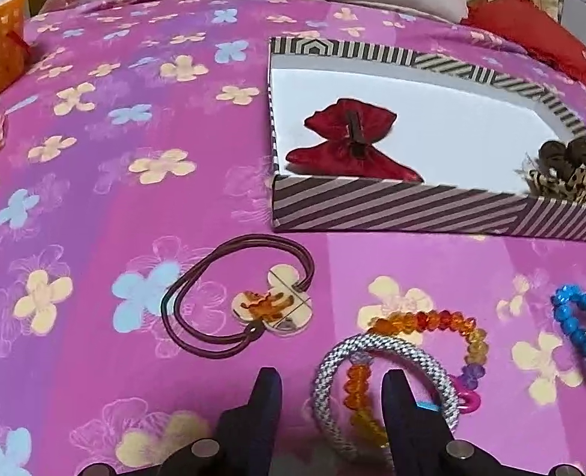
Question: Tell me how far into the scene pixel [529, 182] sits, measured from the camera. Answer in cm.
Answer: 26.0 centimeters

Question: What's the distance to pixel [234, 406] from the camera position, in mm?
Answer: 136 millimeters

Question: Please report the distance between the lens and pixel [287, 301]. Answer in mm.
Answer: 164 millimeters

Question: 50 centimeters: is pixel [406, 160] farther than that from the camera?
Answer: No

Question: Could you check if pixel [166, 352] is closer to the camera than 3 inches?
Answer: No

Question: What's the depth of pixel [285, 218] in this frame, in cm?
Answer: 19.1 centimeters

